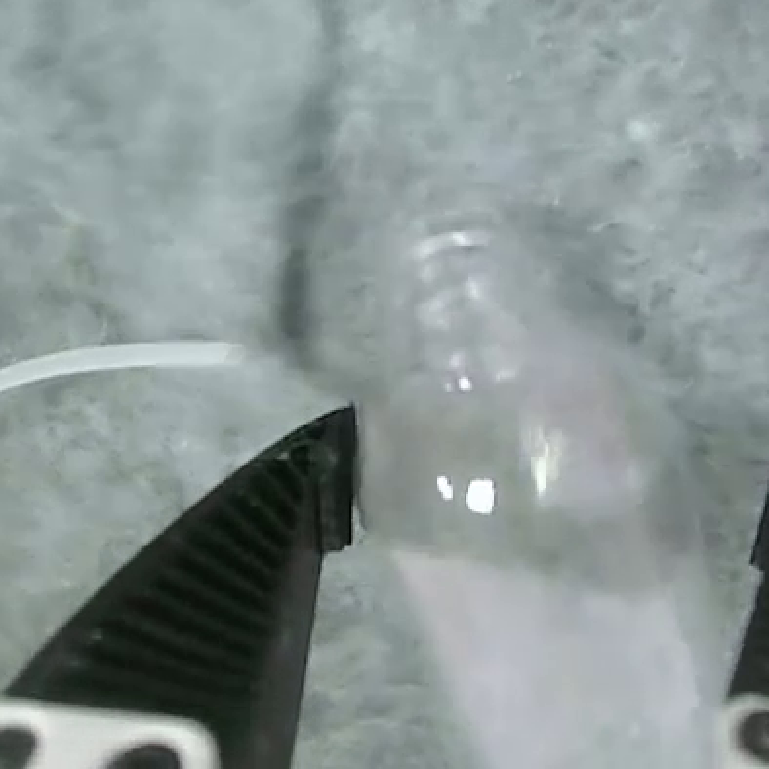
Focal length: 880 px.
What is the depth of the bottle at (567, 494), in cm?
14.7
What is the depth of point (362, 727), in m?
0.176
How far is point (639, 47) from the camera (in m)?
0.120
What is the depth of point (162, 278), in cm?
13.7
